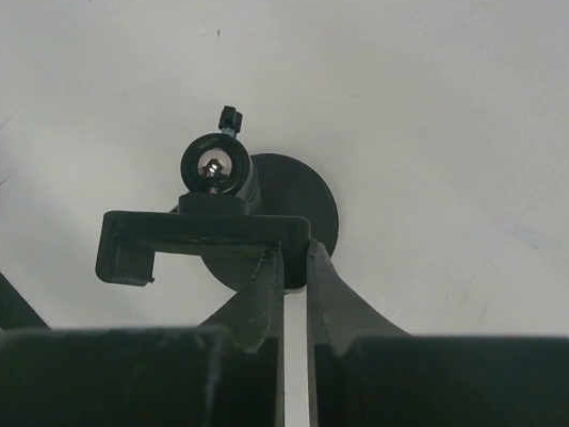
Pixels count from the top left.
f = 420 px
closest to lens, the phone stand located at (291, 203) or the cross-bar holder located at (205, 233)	the cross-bar holder
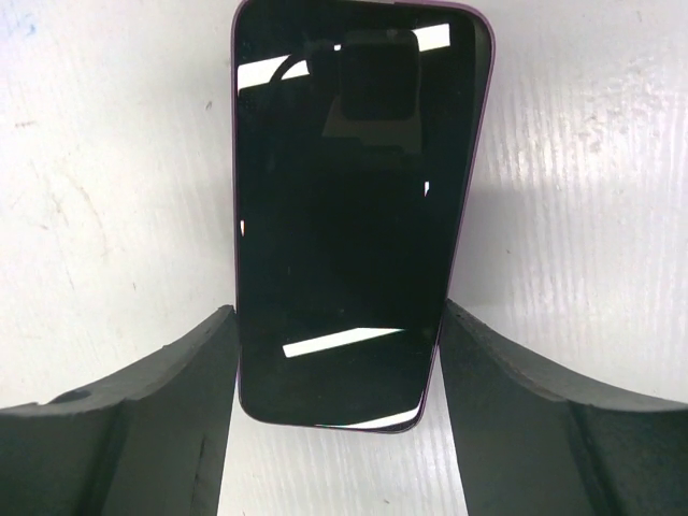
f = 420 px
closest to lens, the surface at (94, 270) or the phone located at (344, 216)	the phone located at (344, 216)
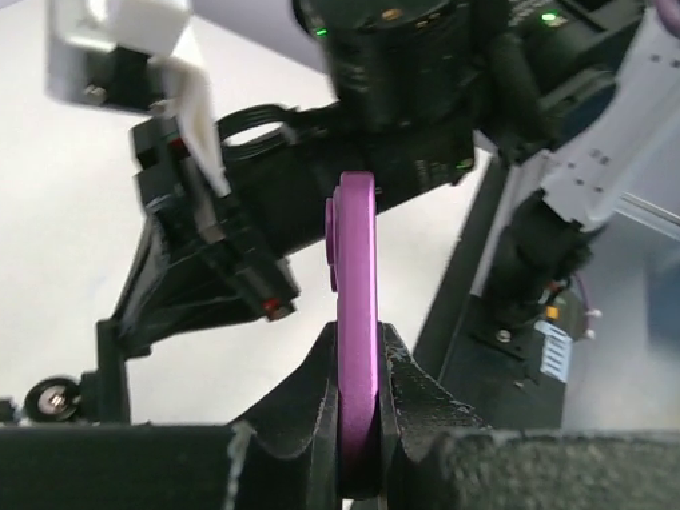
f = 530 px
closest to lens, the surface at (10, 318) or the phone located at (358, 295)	the phone located at (358, 295)
